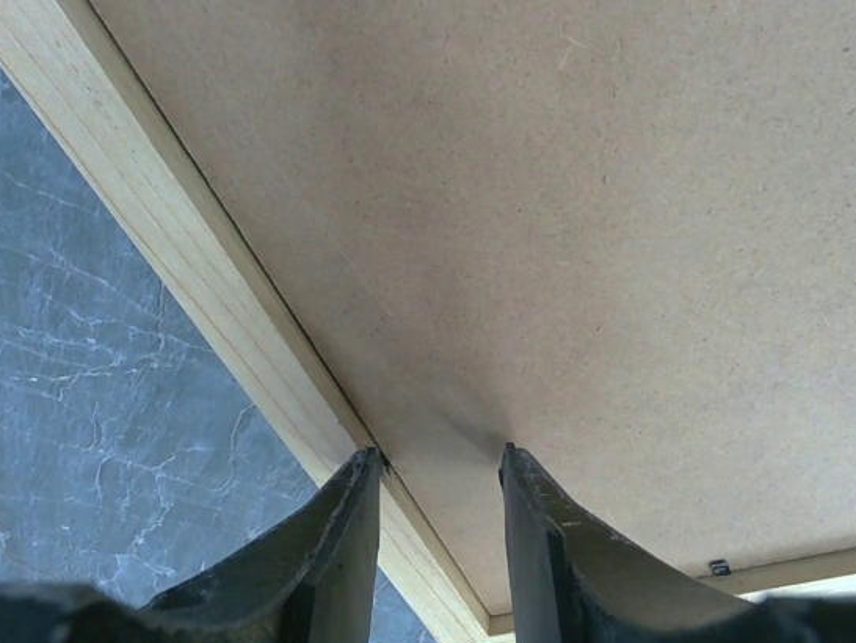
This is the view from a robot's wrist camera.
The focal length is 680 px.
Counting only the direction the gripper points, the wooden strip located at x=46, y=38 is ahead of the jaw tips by 1 inch.
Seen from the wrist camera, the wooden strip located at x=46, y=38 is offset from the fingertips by 2 inches to the left.
